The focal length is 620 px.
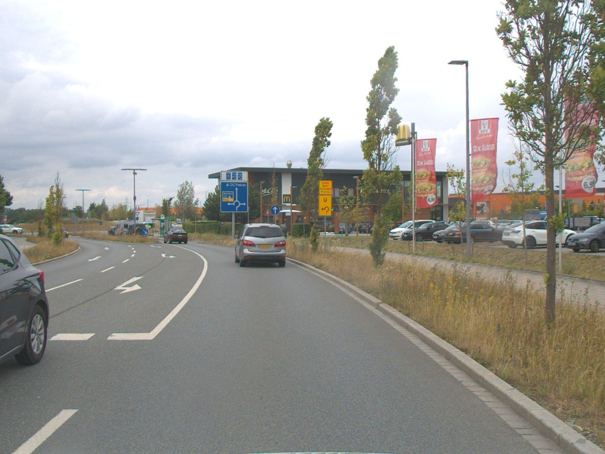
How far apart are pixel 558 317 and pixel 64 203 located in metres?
43.2

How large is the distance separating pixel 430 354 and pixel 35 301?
447 cm

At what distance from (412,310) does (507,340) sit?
3.00m

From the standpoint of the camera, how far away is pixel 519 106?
8.45m

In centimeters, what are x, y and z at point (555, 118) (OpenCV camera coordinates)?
(306, -126, 751)

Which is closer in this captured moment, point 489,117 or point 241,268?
point 241,268

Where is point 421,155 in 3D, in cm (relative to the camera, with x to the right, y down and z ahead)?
(721, -416, 3777)

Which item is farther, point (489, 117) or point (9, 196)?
point (9, 196)

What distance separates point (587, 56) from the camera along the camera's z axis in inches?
314

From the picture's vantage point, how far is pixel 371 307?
458 inches

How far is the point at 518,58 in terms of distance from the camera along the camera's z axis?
8139 mm

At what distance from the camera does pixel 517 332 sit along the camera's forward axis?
7.26 m

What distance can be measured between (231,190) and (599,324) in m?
48.9

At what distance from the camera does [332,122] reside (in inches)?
1169

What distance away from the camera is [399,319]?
10.2m

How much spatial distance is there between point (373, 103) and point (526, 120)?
11.1m

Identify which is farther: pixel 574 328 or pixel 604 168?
pixel 604 168

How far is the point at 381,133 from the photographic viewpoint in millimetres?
18888

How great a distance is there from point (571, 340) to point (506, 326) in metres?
0.83

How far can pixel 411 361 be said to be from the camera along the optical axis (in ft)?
22.9

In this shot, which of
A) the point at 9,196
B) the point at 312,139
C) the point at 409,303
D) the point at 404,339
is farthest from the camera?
the point at 9,196

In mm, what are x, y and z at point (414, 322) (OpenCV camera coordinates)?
(1675, 1364, 9332)

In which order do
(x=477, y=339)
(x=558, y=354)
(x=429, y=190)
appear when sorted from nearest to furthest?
1. (x=558, y=354)
2. (x=477, y=339)
3. (x=429, y=190)
